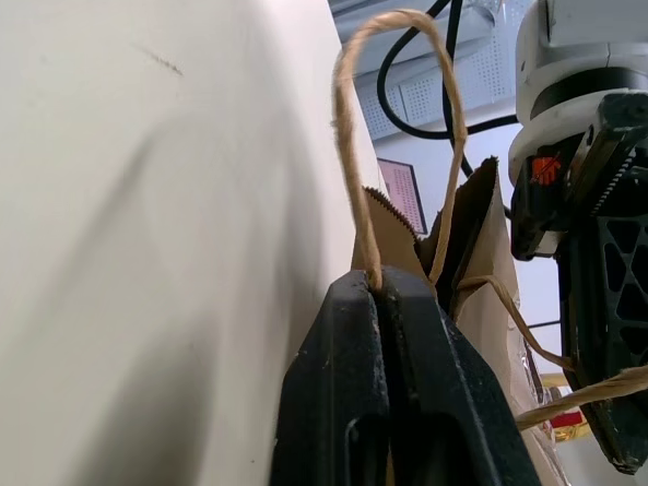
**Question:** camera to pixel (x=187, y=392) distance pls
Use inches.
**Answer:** 3.9 in

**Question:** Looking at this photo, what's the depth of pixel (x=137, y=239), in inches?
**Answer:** 3.8 in

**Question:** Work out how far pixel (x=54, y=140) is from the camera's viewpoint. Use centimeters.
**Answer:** 8.2 cm

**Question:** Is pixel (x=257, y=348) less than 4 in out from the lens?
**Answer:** No

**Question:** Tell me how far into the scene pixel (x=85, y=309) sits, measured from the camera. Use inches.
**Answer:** 3.1 in

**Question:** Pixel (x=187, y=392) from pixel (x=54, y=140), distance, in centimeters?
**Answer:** 6.0 cm

